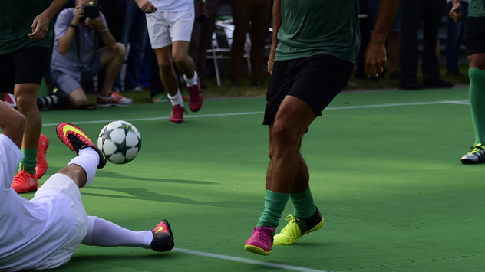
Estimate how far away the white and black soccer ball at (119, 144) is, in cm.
845.3
